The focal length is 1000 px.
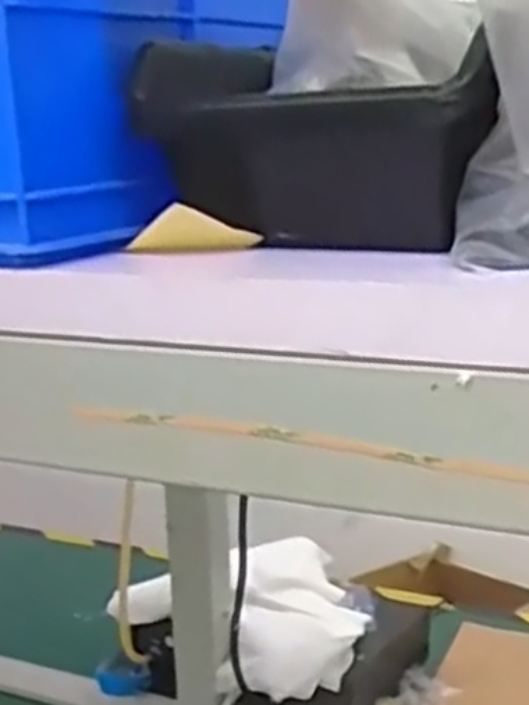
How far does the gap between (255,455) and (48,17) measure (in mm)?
134

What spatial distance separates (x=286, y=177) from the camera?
12.16 inches

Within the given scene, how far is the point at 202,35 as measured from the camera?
34.5 centimetres

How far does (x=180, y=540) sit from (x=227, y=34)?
51.6 cm

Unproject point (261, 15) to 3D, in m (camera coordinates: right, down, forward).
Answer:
(-0.002, -0.110, 0.363)

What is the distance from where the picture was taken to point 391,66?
0.319 meters

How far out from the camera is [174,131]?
312mm

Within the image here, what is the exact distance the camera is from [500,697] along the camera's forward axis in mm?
827

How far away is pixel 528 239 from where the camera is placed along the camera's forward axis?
10.08 inches

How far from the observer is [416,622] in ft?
2.950

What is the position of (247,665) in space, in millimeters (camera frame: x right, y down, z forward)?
(-13, 249, 771)

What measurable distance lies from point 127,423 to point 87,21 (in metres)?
0.117

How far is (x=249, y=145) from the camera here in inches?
12.30

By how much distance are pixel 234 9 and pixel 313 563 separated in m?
0.658

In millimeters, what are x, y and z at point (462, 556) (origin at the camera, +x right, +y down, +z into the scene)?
(398, 413, 2001)

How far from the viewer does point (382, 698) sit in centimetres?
84.0

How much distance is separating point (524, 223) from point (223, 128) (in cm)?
9.9
